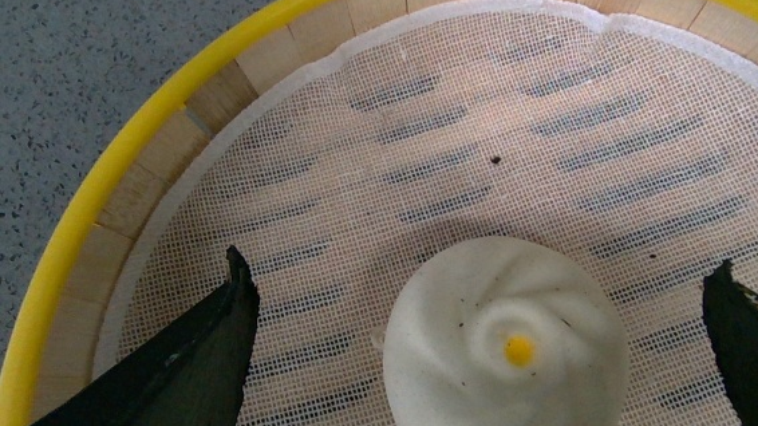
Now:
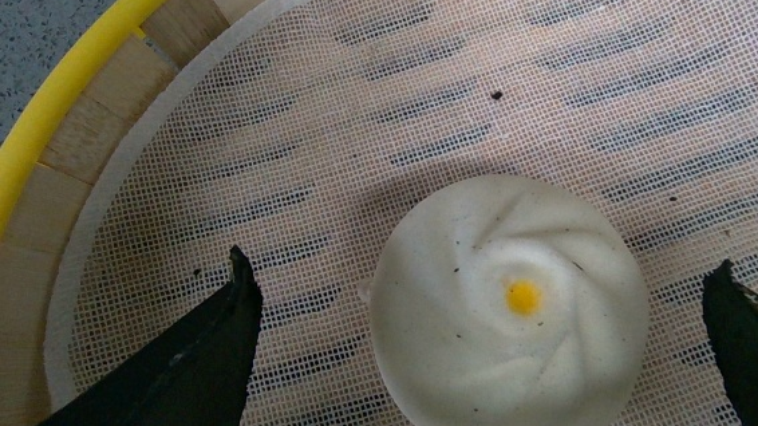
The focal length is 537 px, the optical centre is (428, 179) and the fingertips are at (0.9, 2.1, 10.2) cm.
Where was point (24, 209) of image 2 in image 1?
[81, 265]
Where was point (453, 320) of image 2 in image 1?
[458, 370]
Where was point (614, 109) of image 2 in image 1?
[600, 173]
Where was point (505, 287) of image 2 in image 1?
[503, 341]
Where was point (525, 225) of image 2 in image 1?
[520, 286]
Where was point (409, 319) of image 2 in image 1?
[419, 368]
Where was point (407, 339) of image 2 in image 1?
[418, 386]
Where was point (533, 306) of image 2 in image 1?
[527, 358]
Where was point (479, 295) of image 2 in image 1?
[481, 348]
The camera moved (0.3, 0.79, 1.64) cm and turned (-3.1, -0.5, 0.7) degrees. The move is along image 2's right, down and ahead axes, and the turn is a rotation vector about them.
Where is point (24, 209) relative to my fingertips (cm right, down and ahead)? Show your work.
Match in image 1: (81, 265)
Lens distortion: small
Without the rotation = (81, 265) rotated by (3.1, 0.5, -0.7) degrees = (91, 239)
Parallax in x = 91 − 24 = 67 px
Pixels from centre = 91 − 428 = -337 px
Depth = (focal length × move right − pixels from centre × move ahead) / parallax = (537 × 0.3 − (-337) × 1.64) / 67 = (161.1 − (-552.68)) / 67 = 713.78 / 67 = 10.7 cm
Right of the camera ≈ -8.2 cm
Down from the camera ≈ 0.6 cm
From the fingertips = (right, down, depth) − fingertips = (-8.2, 0.6, 10.7) − (0.9, 2.1, 10.2) = (-9.1, -1.5, 0.5) cm
Between the fingers? no
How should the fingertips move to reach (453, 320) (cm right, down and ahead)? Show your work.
Match in image 1: (458, 370)
Lens distortion: small
Without the rotation = (458, 370) rotated by (3.1, 0.5, -0.7) degrees = (464, 338)
Parallax in y = 338 − 320 = 18 px
Pixels from centre = 338 − 179 = 159 px
Depth = (focal length × move down − pixels from centre × move ahead) / parallax = (537 × 0.79 − 159 × 1.64) / 18 = (424.23 − 260.76) / 18 = 163.47 / 18 = 9.1 cm
Right of the camera = (x − centre x) × depth / focal length = (453 − 428) × 9.1 / 537 = 0.4 cm
Down from the camera = (y − centre y) × depth / focal length = (320 − 179) × 9.1 / 537 = 2.4 cm
From the fingertips = (right, down, depth) − fingertips = (0.4, 2.4, 9.1) − (0.9, 2.1, 10.2) = (-0.5, 0.3, -1.1) cm
Between the fingers? yes
